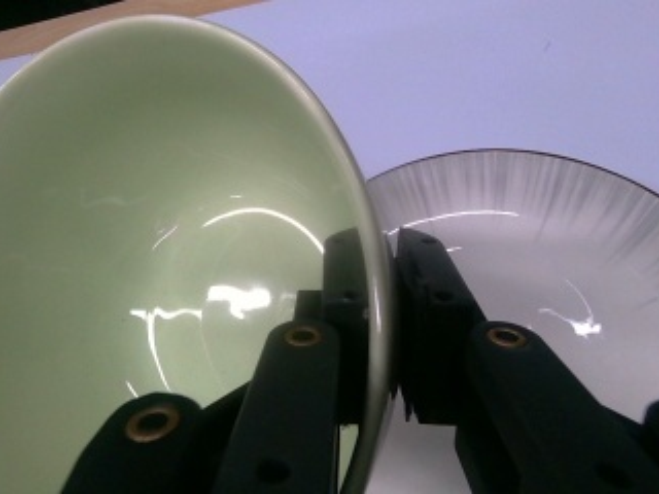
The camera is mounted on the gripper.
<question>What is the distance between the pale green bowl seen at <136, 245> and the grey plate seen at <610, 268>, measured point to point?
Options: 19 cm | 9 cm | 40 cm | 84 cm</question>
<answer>19 cm</answer>
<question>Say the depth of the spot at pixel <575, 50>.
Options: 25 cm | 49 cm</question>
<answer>25 cm</answer>
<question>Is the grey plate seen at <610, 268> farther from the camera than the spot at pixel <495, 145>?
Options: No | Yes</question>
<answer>No</answer>
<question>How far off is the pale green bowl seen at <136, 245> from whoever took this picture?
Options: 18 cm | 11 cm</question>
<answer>18 cm</answer>
